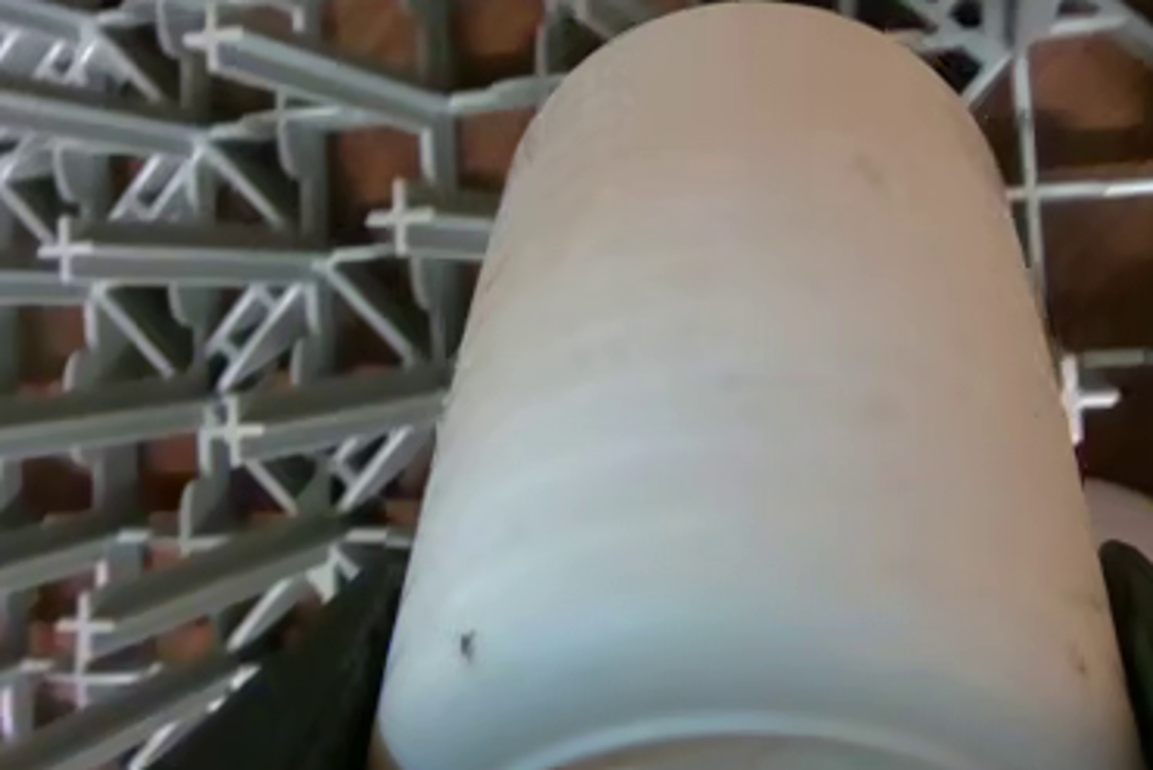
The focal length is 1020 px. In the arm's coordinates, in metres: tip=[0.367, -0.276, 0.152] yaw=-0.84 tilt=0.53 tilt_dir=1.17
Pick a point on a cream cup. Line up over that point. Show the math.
Cream cup: at (752, 406)
Where the gripper would land: (724, 647)
Error right in the picture ≈ 0.006 m
Error up in the picture ≈ 0.024 m
Picture right, in the arm's axes = (cos(yaw), sin(yaw)) = (cos(-0.84), sin(-0.84)) = (0.667, -0.745)
Picture up, in the arm's axes = (-sin(yaw), cos(yaw)) = (0.745, 0.667)
Move = error right × picture right + error up × picture up = 0.006 × (0.667, -0.745) + 0.024 × (0.745, 0.667) = (0.022, 0.012) m
Goal = tip + move = (0.367, -0.276) + (0.022, 0.012) = (0.389, -0.264) m
Distance to move = √(0.022² + 0.012²) = 0.025 m
Already lined up (within 0.02 m)? 0.025 ≥ 0.02, so no
